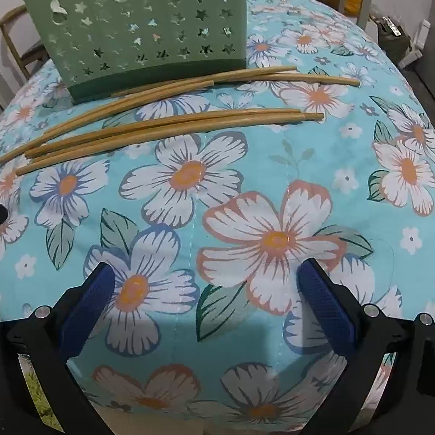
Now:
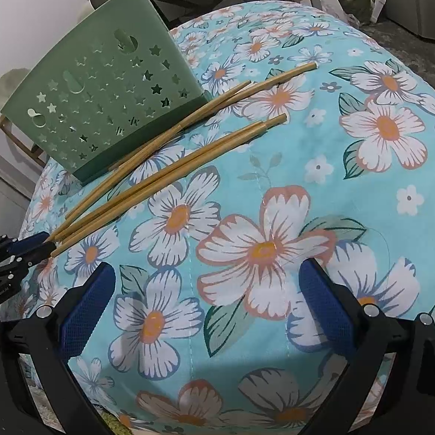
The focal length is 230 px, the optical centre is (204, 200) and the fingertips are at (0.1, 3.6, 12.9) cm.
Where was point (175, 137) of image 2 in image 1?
[201, 87]
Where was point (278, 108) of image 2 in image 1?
[316, 105]
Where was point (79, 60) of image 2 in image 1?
out of view
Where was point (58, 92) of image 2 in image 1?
out of view
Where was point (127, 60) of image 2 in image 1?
out of view
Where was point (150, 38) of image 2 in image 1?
out of view
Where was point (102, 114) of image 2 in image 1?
[132, 35]
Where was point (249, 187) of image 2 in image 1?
[277, 170]
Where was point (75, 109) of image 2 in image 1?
[105, 18]
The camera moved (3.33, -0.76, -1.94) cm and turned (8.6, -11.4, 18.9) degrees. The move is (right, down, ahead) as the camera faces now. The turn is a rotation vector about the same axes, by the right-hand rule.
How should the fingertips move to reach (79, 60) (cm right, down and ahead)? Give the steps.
Same point in image 1: out of view, so can't triangulate
Depth ≈ 14.4 cm
Right of the camera ≈ -10.5 cm
Down from the camera ≈ -11.8 cm
From the fingertips = (right, down, depth) − fingertips = (-10.5, -11.8, 14.4) − (0.1, 3.6, 12.9) = (-10.6, -15.4, 1.5) cm
Between the fingers? no
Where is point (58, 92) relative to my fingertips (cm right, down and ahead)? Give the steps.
Same point in image 1: out of view, so can't triangulate
Depth ≈ 16.1 cm
Right of the camera ≈ -13.4 cm
Down from the camera ≈ -9.9 cm
From the fingertips = (right, down, depth) − fingertips = (-13.4, -9.9, 16.1) − (0.1, 3.6, 12.9) = (-13.5, -13.5, 3.2) cm
Between the fingers? no
